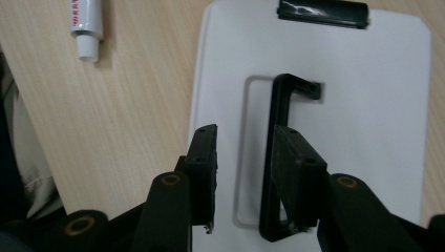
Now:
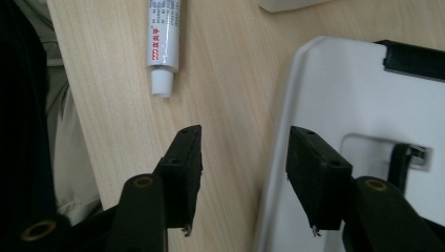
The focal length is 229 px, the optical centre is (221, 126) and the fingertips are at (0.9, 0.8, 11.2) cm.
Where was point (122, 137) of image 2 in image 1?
[61, 103]
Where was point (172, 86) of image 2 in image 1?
[99, 51]
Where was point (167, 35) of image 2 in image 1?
[87, 3]
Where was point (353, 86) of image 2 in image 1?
[252, 35]
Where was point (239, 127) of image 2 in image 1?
[165, 84]
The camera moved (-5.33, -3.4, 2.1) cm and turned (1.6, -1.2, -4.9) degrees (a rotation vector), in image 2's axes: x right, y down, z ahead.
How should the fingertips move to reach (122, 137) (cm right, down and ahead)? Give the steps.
Same point in image 1: (61, 103)
Lens distortion: small
Without the rotation = (61, 103) rotated by (-1.6, 1.2, 4.9) degrees = (71, 97)
Shift in x = 71 - 122 = -51 px
Pixels from centre = 71 - 221 = -150 px
Depth = (focal length * move right - pixels from centre * move ahead) / shift = (229 * (-5.33) - (-150) * 2.1) / (-51) = (-1220.57 - (-315)) / (-51) = -905.57 / (-51) = 17.8 cm
Right of the camera = (x - centre x) * depth / focal length = (122 - 221) * 17.8 / 229 = -7.7 cm
Down from the camera = (y - centre y) * depth / focal length = (137 - 126) * 17.8 / 229 = 0.9 cm
Offset = (right, down, depth) - fingertips = (-7.7, 0.9, 17.8) - (0.9, 0.8, 11.2) = (-8.6, 0.1, 6.6) cm
Between the fingers? no
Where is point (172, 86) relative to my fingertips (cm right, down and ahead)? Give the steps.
Same point in image 1: (99, 51)
Lens distortion: small
Without the rotation = (99, 51) rotated by (-1.6, 1.2, 4.9) degrees = (113, 49)
Shift in x = 113 - 172 = -59 px
Pixels from centre = 113 - 221 = -108 px
Depth = (focal length * move right - pixels from centre * move ahead) / shift = (229 * (-5.33) - (-108) * 2.1) / (-59) = (-1220.57 - (-226.8)) / (-59) = -993.77 / (-59) = 16.8 cm
Right of the camera = (x - centre x) * depth / focal length = (172 - 221) * 16.8 / 229 = -3.6 cm
Down from the camera = (y - centre y) * depth / focal length = (86 - 126) * 16.8 / 229 = -2.9 cm
Offset = (right, down, depth) - fingertips = (-3.6, -2.9, 16.8) - (0.9, 0.8, 11.2) = (-4.5, -3.7, 5.6) cm
Between the fingers? no
